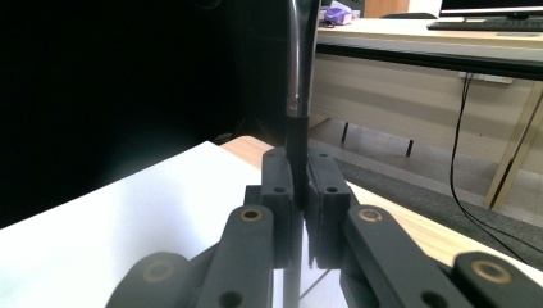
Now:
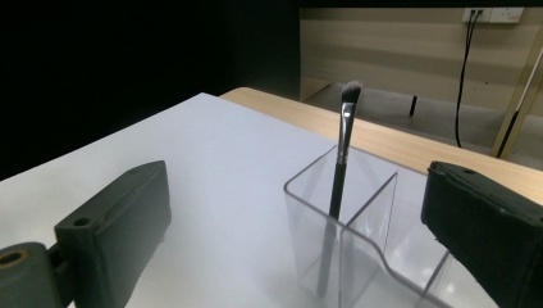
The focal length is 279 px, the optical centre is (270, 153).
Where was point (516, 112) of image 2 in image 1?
[510, 164]
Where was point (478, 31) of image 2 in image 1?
[473, 86]
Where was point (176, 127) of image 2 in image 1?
[177, 179]
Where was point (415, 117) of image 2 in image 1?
[411, 158]
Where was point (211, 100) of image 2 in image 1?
[214, 151]
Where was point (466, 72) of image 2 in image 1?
[462, 123]
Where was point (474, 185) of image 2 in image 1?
on the gripper
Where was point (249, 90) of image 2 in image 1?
[251, 139]
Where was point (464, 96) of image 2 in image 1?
[459, 146]
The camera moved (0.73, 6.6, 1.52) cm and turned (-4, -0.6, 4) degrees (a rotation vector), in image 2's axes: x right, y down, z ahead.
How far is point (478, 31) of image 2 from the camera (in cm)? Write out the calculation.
In image 1: (473, 86)
Lens distortion: small
Without the rotation = (473, 86) rotated by (4, 0.6, -4) degrees = (476, 50)
Parallax in y = 50 - 31 = 19 px
Pixels from centre = 50 - 153 = -103 px
Depth = (focal length * move down - pixels from centre * move ahead) / parallax = (279 * 6.6 - (-103) * 1.52) / 19 = (1841.4 - (-156.56)) / 19 = 1997.96 / 19 = 105.2 cm
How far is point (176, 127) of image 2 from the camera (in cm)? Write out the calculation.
In image 1: (177, 179)
Lens distortion: small
Without the rotation = (177, 179) rotated by (4, 0.6, -4) degrees = (182, 166)
Parallax in y = 166 - 127 = 39 px
Pixels from centre = 166 - 153 = 13 px
Depth = (focal length * move down - pixels from centre * move ahead) / parallax = (279 * 6.6 - 13 * 1.52) / 39 = (1841.4 - 19.76) / 39 = 1821.64 / 39 = 46.7 cm
